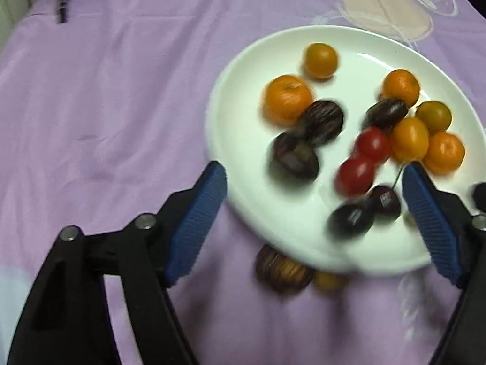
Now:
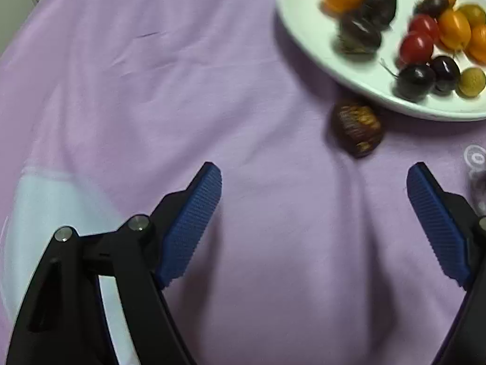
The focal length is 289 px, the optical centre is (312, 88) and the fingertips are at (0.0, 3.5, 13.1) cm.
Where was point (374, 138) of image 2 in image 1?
[299, 284]
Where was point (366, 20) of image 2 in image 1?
[303, 144]
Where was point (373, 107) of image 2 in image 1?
[297, 263]
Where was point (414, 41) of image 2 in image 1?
[355, 168]
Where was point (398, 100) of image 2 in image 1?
[325, 254]
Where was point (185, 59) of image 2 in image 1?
[119, 178]
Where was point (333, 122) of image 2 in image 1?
[258, 269]
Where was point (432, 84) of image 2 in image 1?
[370, 221]
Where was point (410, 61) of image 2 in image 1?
[348, 195]
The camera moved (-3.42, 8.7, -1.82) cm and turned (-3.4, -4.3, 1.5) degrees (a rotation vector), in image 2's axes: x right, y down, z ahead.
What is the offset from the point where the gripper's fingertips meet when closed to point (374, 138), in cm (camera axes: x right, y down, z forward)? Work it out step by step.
In image 1: (299, 284)
Lens distortion: too large to triangulate
Depth by eye ≈ 17.9 cm
Right of the camera = (x - centre x) · depth / focal length = (374 - 312) · 17.9 / 289 = 3.8 cm
Down from the camera = (y - centre y) · depth / focal length = (138 - 88) · 17.9 / 289 = 3.1 cm
From the fingertips = (right, down, depth) - fingertips = (3.8, 3.1, 17.9) - (0.0, 3.5, 13.1) = (3.8, -0.4, 4.8) cm
Between the fingers? no
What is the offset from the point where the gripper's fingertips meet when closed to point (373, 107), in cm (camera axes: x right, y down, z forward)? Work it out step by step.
In image 1: (297, 263)
Lens distortion: too large to triangulate
Depth by eye ≈ 19.4 cm
Right of the camera = (x - centre x) · depth / focal length = (373 - 312) · 19.4 / 289 = 4.1 cm
Down from the camera = (y - centre y) · depth / focal length = (107 - 88) · 19.4 / 289 = 1.3 cm
From the fingertips = (right, down, depth) - fingertips = (4.1, 1.3, 19.4) - (0.0, 3.5, 13.1) = (4.1, -2.2, 6.3) cm
Between the fingers? no
